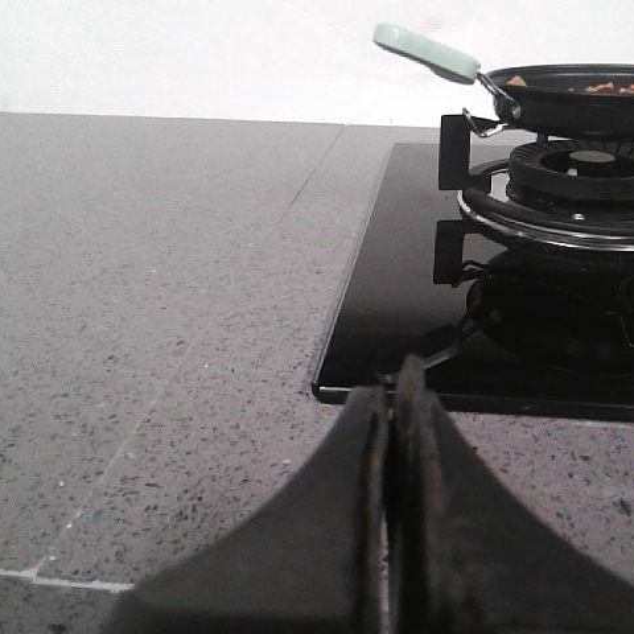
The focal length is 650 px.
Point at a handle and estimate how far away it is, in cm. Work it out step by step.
Location: (453, 65)
Endpoints: (374, 31), (476, 75)
Size in pixels = √((476 - 374)² + (75 - 31)²) = 111 px
True size ≈ 6.2 cm
Distance = focal length · true size / size in pixels = 650 · 6.2 / 111 = 36.3 cm
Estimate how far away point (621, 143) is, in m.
0.379
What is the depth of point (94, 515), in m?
0.197
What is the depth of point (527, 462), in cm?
22.0
